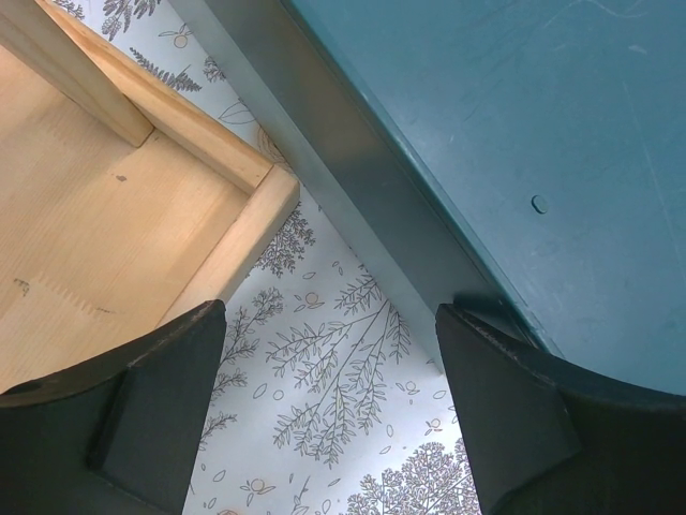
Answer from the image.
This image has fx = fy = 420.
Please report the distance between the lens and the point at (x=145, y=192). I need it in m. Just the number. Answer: 0.248
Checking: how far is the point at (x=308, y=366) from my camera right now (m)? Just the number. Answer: 0.258
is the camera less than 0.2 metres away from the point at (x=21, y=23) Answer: Yep
